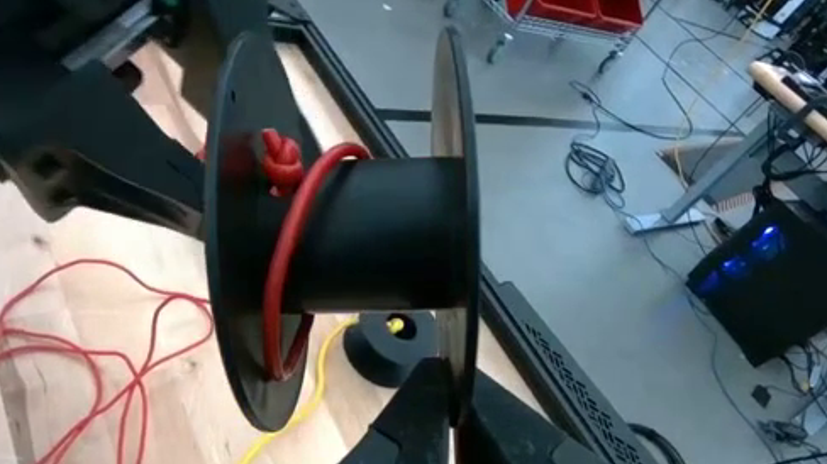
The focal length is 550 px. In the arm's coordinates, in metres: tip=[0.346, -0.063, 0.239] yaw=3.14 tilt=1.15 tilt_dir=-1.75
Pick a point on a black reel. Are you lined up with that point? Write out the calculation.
Black reel: at (365, 222)
Going straight down, the gripper lands: below the image
Offset right in the image ≈ -0.026 m
Offset up in the image ≈ 0.015 m
Image right, in the arm's axes = (cos(yaw), sin(yaw)) = (cos(3.14), sin(3.14)) = (-1.000, 0.002)
Image up, in the arm's axes = (-sin(yaw), cos(yaw)) = (-0.002, -1.000)
Move = offset right × image right + offset up × image up = -0.026 × (-1.000, 0.002) + 0.015 × (-0.002, -1.000) = (0.026, -0.015) m
Target = tip + move = (0.346, -0.063) + (0.026, -0.015) = (0.372, -0.078) m
Length of the move = √(0.026² + (-0.015)²) = 0.030 m
Lined up (within 0.02 m)? 0.030 ≥ 0.02, so no
